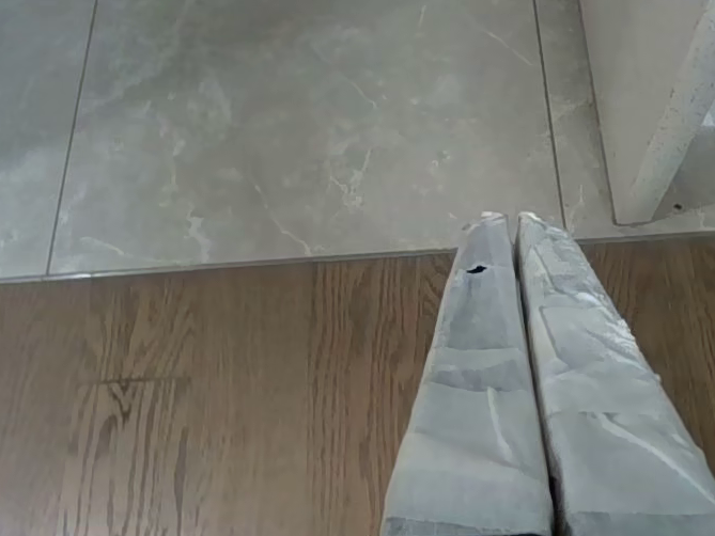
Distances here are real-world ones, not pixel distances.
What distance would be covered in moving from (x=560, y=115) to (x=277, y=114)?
0.36 metres

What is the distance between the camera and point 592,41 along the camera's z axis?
827 mm

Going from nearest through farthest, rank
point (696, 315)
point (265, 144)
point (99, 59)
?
point (696, 315)
point (265, 144)
point (99, 59)

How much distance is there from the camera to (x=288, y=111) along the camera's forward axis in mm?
903

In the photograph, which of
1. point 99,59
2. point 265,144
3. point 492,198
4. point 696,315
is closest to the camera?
point 696,315

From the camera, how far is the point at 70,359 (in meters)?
0.81

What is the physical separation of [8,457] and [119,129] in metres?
0.41

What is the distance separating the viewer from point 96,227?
0.87 meters

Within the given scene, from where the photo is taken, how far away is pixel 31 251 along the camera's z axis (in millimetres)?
869

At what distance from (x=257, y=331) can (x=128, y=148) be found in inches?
11.97

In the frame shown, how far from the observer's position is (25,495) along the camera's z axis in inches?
29.80

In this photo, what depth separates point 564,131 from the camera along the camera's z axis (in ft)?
2.74

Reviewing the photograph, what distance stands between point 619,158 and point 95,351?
61.5 centimetres

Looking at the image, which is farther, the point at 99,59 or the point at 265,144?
the point at 99,59

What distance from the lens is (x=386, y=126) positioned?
34.41 inches

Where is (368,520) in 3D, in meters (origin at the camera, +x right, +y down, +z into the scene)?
(0.012, 0.250, 0.688)

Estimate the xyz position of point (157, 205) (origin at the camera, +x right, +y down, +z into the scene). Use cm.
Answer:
(-23.5, -7.4, 87.2)

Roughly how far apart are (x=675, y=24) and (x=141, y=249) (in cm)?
62.2

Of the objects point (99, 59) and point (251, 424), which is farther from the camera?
point (99, 59)

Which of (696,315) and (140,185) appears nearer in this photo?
(696,315)

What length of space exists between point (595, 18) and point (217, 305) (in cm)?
55.9

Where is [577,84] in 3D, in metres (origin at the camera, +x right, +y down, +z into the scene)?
(0.281, -0.234, 0.858)

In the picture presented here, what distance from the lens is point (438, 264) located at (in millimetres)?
789
